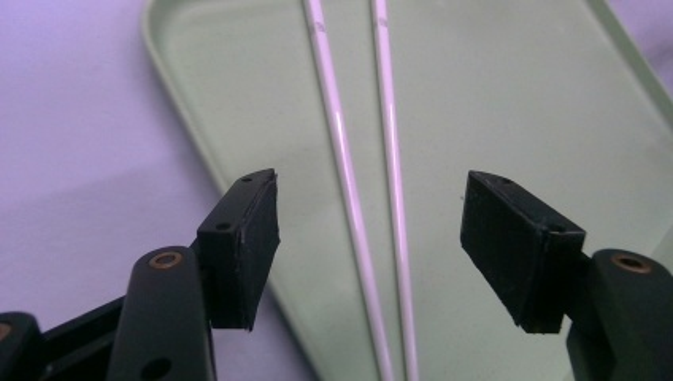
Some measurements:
Pixel (19,278) is how far from the camera? Measure in centimeters. Don't use digits.
eleven centimetres
Can you tell me which is farther away, pixel (545,156) or pixel (78,42)?
pixel (545,156)
Going by depth from the camera, is pixel (340,237) the nearer one relative to pixel (649,265)? True or false?
false
What's the depth of pixel (107,227) in this frame? Measure in centimeters. Don't use digits.
twelve centimetres
Tell me if pixel (264,304) is nearer to the camera than 32 centimetres. True or false?
true
need distance pixel (78,42) to pixel (340,237)
Measure in centimeters. Don't use digits.
thirteen centimetres
